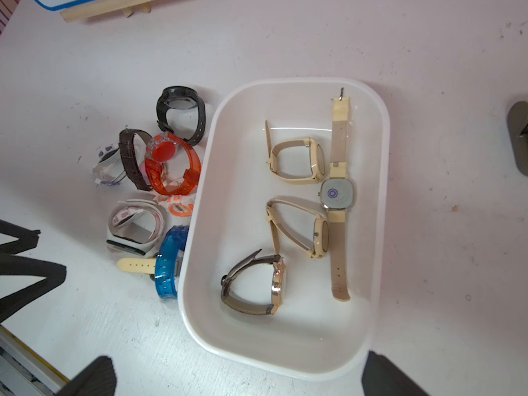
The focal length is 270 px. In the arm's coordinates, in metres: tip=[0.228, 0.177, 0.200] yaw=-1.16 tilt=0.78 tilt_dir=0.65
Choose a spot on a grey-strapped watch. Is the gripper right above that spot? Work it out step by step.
Grey-strapped watch: pixel (277, 281)
Spot straight below the gripper: (287, 328)
Gap right in the picture ≈ -0.006 m
Gap up in the picture ≈ 0.041 m
Picture right, in the arm's axes = (cos(yaw), sin(yaw)) = (cos(-1.16), sin(-1.16)) = (0.399, -0.917)
Picture up, in the arm's axes = (-sin(yaw), cos(yaw)) = (0.917, 0.399)
Move = gap right × picture right + gap up × picture up = -0.006 × (0.399, -0.917) + 0.041 × (0.917, 0.399) = (0.035, 0.022) m
Target = tip + move = (0.228, 0.177) + (0.035, 0.022) = (0.263, 0.199) m
Distance to move = √(0.035² + 0.022²) = 0.041 m
Lined up (within 0.02 m)? 0.041 ≥ 0.02, so no
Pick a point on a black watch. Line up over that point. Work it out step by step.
Black watch: pixel (181, 103)
Spot straight below the gripper: (287, 328)
Gap right in the picture ≈ -0.130 m
Gap up in the picture ≈ 0.260 m
Picture right, in the arm's axes = (cos(yaw), sin(yaw)) = (cos(-1.16), sin(-1.16)) = (0.399, -0.917)
Picture up, in the arm's axes = (-sin(yaw), cos(yaw)) = (0.917, 0.399)
Move = gap right × picture right + gap up × picture up = -0.130 × (0.399, -0.917) + 0.260 × (0.917, 0.399) = (0.187, 0.223) m
Target = tip + move = (0.228, 0.177) + (0.187, 0.223) = (0.415, 0.400) m
Distance to move = √(0.187² + 0.223²) = 0.291 m
Lined up already (within 0.02 m)? 0.291 ≥ 0.02, so no
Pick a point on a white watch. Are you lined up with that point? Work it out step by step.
White watch: pixel (124, 243)
Spot straight below the gripper: (287, 328)
Gap right in the picture ≈ -0.189 m
Gap up in the picture ≈ 0.084 m
Picture right, in the arm's axes = (cos(yaw), sin(yaw)) = (cos(-1.16), sin(-1.16)) = (0.399, -0.917)
Picture up, in the arm's axes = (-sin(yaw), cos(yaw)) = (0.917, 0.399)
Move = gap right × picture right + gap up × picture up = -0.189 × (0.399, -0.917) + 0.084 × (0.917, 0.399) = (0.002, 0.207) m
Target = tip + move = (0.228, 0.177) + (0.002, 0.207) = (0.230, 0.384) m
Distance to move = √(0.002² + 0.207²) = 0.207 m
Lined up (within 0.02 m)? 0.207 ≥ 0.02, so no
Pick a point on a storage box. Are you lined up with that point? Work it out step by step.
Storage box: pixel (307, 339)
Spot straight below the gripper: (287, 328)
Gap right in the picture ≈ 0.019 m
Gap up in the picture ≈ -0.009 m
Picture right, in the arm's axes = (cos(yaw), sin(yaw)) = (cos(-1.16), sin(-1.16)) = (0.399, -0.917)
Picture up, in the arm's axes = (-sin(yaw), cos(yaw)) = (0.917, 0.399)
Move = gap right × picture right + gap up × picture up = 0.019 × (0.399, -0.917) + (-0.009) × (0.917, 0.399) = (-0.001, -0.021) m
Target = tip + move = (0.228, 0.177) + (-0.001, -0.021) = (0.227, 0.156) m
Distance to move = √((-0.001)² + (-0.021)²) = 0.021 m
Lined up (within 0.02 m)? 0.021 ≥ 0.02, so no
